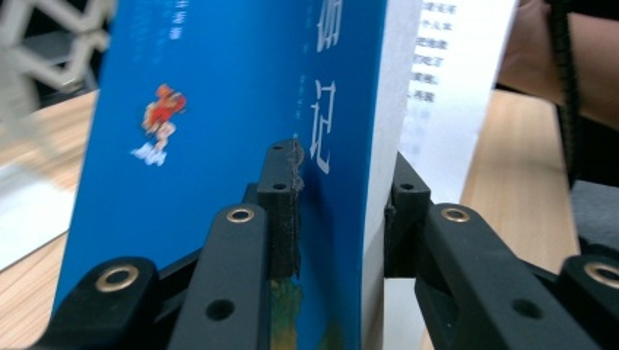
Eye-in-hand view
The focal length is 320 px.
Please tell me the depth of pixel (62, 107) as seen from the camera.
=> 16.3 inches
In this image, which is closer: pixel (511, 244) or pixel (590, 201)?
=> pixel (511, 244)
How much distance separates the camera from pixel (508, 142)?
=> 15.2 inches
is the camera less than 30 inches away from pixel (530, 121)
Answer yes or no.
=> yes
Check whether the distance from the camera to pixel (530, 153) is below 20 inches. Answer yes or no.
=> yes
How far away does pixel (391, 196) sit from the point where this was shot?
=> 3.3 inches
Measure the straight-line distance from pixel (530, 153) to pixel (530, 121).
=> 3.7 inches
